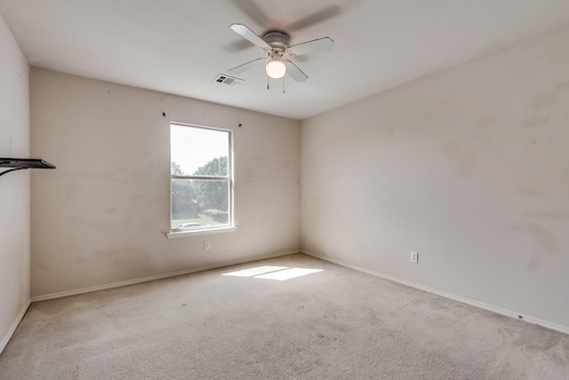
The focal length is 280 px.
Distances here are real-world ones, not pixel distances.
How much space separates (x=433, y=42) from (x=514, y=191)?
4.93 ft

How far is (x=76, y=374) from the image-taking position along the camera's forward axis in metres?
1.79

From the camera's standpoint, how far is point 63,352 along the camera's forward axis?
6.64 ft

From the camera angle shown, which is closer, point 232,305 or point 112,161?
point 232,305

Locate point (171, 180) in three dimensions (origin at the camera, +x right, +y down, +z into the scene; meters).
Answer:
(-1.52, -0.13, 3.76)

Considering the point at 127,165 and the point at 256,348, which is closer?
the point at 256,348

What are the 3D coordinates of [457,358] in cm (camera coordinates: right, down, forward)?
(119, 116, 186)

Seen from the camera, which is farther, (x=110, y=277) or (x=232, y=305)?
(x=110, y=277)

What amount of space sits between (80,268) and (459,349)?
375 centimetres

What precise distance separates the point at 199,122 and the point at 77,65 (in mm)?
1432

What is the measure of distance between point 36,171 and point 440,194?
4277mm

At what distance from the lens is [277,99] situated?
152 inches

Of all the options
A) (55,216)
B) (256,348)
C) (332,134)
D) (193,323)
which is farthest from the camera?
(332,134)

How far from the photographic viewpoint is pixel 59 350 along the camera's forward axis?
2.05 meters

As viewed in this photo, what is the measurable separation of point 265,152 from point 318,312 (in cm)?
273

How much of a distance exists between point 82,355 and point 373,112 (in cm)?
383

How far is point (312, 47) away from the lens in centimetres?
203

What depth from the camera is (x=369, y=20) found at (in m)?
2.08

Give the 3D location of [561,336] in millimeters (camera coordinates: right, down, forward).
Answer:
(2169, 1146, 2092)

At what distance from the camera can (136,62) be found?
110 inches

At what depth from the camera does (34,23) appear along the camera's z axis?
2188mm

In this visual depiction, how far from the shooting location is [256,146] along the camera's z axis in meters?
4.47

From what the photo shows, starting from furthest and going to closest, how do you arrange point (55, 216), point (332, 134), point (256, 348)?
point (332, 134)
point (55, 216)
point (256, 348)
